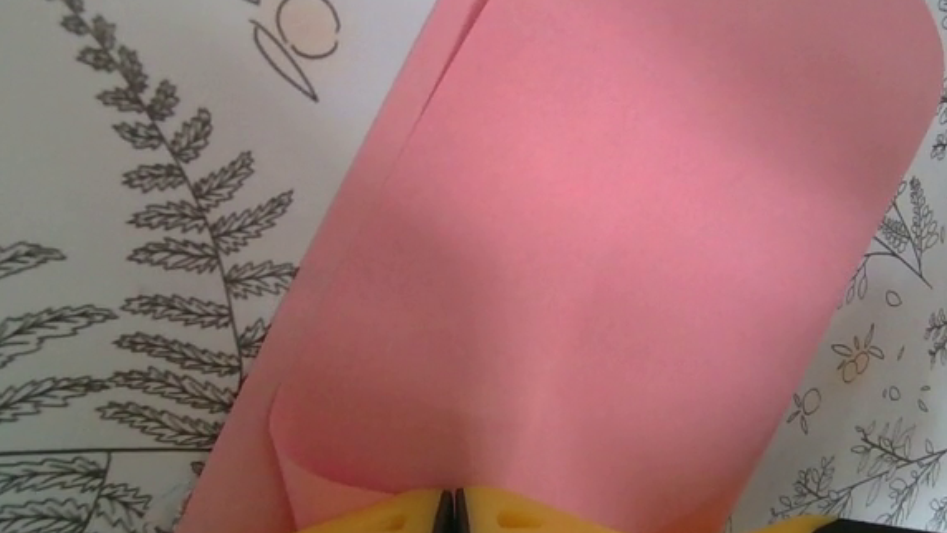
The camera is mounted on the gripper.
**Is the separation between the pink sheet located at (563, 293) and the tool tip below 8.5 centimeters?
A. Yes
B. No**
A

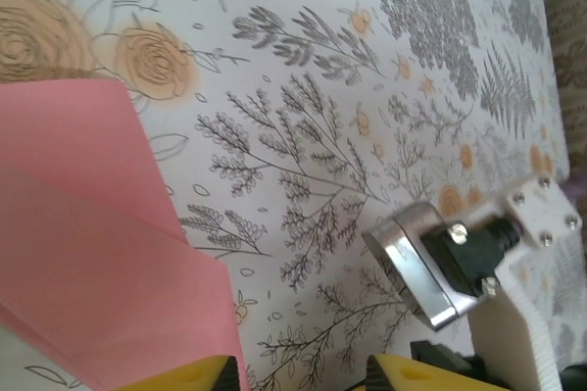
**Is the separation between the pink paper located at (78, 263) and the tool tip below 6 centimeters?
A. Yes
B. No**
B

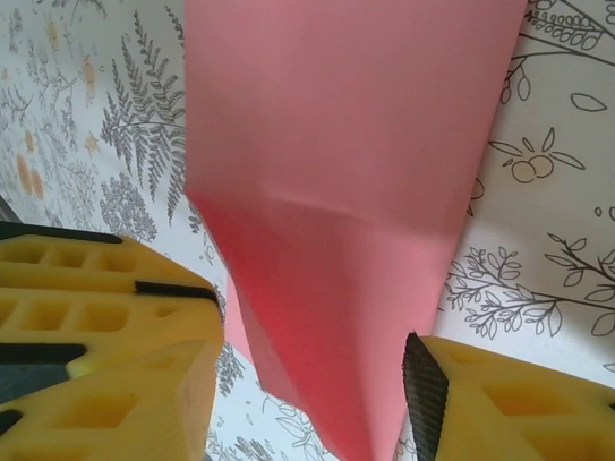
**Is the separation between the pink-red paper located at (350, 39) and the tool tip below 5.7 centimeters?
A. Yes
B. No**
B

